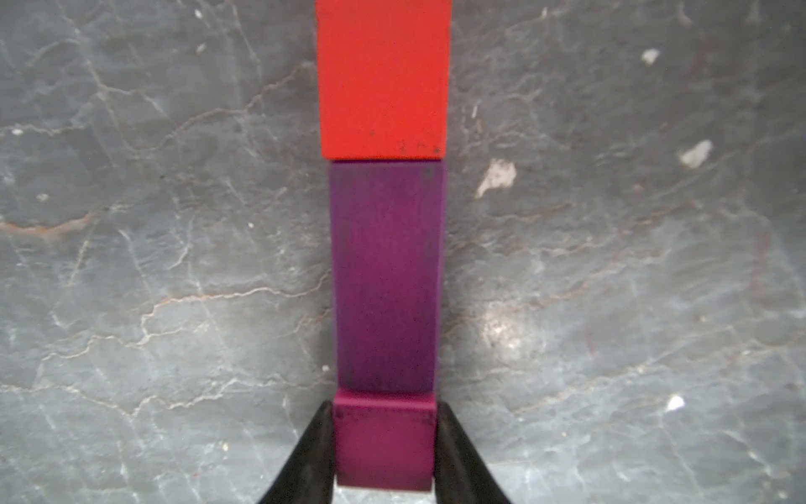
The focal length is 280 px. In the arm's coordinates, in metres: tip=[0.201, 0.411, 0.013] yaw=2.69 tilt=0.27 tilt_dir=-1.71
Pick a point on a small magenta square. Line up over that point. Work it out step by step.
Small magenta square: at (384, 430)
Where the gripper would land: (392, 413)
Error right in the image ≈ -0.001 m
Error up in the image ≈ 0.007 m (measured in the arm's xy plane; from this camera angle, the point appears below the landing spot)
Image right, in the arm's axes = (cos(yaw), sin(yaw)) = (cos(2.69), sin(2.69)) = (-0.900, 0.436)
Image up, in the arm's axes = (-sin(yaw), cos(yaw)) = (-0.436, -0.900)
Move = error right × image right + error up × image up = -0.001 × (-0.900, 0.436) + 0.007 × (-0.436, -0.900) = (-0.002, -0.007) m
Goal = tip + move = (0.201, 0.411) + (-0.002, -0.007) = (0.199, 0.404) m
Length of the move = √((-0.002)² + (-0.007)²) = 0.007 m
Lined up before the move (within 0.02 m)? 0.007 < 0.02, so yes
